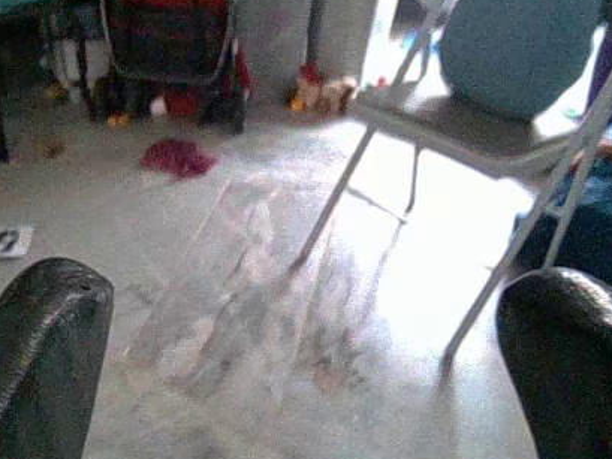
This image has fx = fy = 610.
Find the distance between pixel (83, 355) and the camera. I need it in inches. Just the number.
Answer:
3.3
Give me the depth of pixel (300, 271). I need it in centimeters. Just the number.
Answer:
138.1
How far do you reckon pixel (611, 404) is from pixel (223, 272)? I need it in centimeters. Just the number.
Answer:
128.7
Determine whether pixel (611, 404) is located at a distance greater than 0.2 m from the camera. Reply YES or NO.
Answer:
NO.
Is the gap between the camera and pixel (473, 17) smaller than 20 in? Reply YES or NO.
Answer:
NO.
